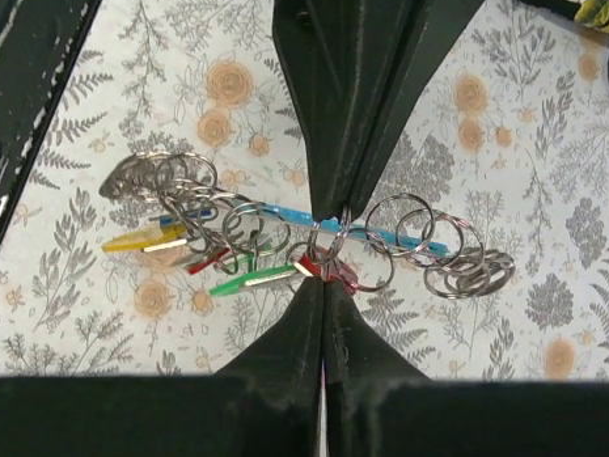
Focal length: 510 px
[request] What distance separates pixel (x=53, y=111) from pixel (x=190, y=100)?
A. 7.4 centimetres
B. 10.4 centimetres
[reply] B. 10.4 centimetres
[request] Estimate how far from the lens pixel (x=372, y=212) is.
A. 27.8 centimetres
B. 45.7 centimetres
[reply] B. 45.7 centimetres
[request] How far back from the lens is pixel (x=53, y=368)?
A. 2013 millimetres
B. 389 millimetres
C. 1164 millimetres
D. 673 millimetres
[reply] B. 389 millimetres
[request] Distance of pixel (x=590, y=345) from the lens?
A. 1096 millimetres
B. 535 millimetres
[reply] B. 535 millimetres
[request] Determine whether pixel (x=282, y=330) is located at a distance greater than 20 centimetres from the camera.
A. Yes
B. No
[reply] B. No
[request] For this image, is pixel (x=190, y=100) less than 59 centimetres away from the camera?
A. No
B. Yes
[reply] B. Yes
